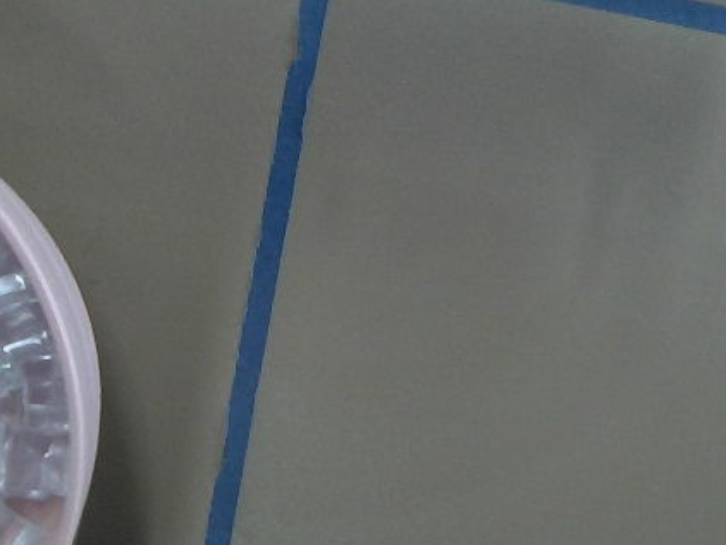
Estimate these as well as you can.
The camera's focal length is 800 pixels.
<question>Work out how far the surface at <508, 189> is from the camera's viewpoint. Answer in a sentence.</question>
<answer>It's roughly 11.7 in from the lens.</answer>
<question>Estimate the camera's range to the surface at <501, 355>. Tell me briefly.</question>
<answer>Depth: 12.0 in.</answer>
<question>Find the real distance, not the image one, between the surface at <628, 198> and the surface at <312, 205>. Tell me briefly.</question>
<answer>Best guess: 4.7 in.</answer>
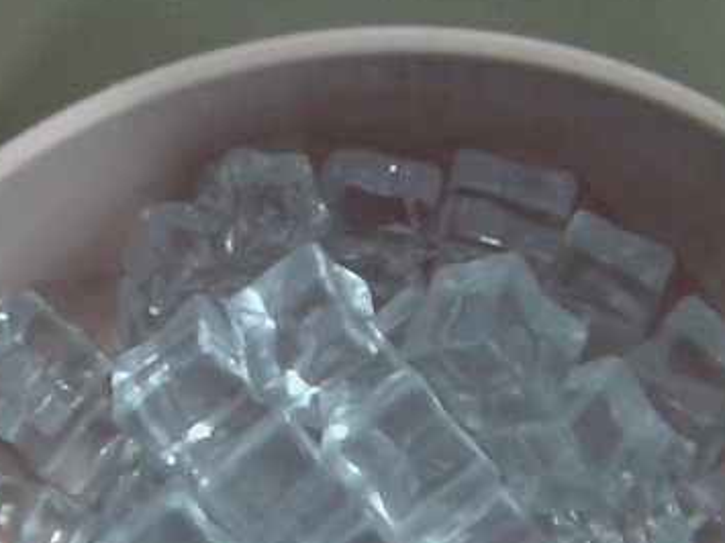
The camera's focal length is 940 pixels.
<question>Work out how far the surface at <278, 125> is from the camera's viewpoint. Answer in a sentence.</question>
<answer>It's roughly 6.3 in from the lens.</answer>
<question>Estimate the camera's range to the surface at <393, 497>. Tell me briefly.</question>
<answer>Depth: 6.8 in.</answer>
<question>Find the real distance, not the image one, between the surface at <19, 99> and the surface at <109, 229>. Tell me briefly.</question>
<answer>Best guess: 2.4 in.</answer>
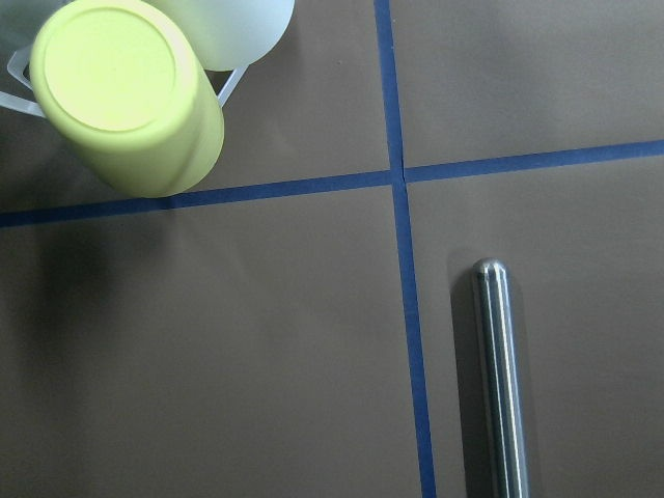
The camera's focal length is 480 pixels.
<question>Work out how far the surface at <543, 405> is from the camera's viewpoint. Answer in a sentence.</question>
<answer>It's roughly 12.9 in from the lens.</answer>
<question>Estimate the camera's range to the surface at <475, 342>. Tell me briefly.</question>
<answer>Depth: 12.9 in.</answer>
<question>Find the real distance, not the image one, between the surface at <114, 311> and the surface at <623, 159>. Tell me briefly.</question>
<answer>Best guess: 14.1 in.</answer>
